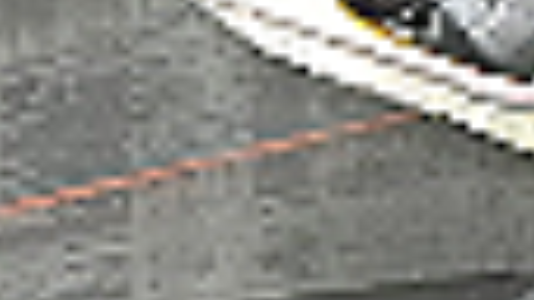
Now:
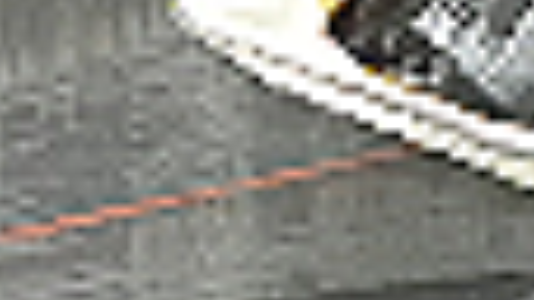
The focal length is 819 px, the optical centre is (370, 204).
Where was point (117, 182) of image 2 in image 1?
[116, 154]
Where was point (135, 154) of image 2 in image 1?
[135, 126]
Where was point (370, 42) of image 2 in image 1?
out of view
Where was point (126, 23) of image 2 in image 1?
out of view
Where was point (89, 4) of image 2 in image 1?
out of view
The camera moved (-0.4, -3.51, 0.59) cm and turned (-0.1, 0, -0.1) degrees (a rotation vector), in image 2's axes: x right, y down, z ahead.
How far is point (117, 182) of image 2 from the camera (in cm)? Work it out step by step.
In image 1: (116, 154)
Lens distortion: small
Without the rotation = (116, 154) rotated by (0.1, 0, 0.1) degrees = (116, 152)
Parallax in y = 152 - 182 = -30 px
Pixels from centre = 152 - 204 = -52 px
Depth = (focal length * move down - pixels from centre * move ahead) / parallax = (819 * (-3.51) - (-52) * 0.59) / (-30) = (-2874.69 - (-30.68)) / (-30) = -2844.01 / (-30) = 94.8 cm
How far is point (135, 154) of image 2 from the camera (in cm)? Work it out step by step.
In image 1: (135, 126)
Lens distortion: small
Without the rotation = (135, 126) rotated by (0.1, 0, 0.1) degrees = (135, 124)
Parallax in y = 124 - 154 = -30 px
Pixels from centre = 124 - 204 = -80 px
Depth = (focal length * move down - pixels from centre * move ahead) / parallax = (819 * (-3.51) - (-80) * 0.59) / (-30) = (-2874.69 - (-47.2)) / (-30) = -2827.49 / (-30) = 94.2 cm
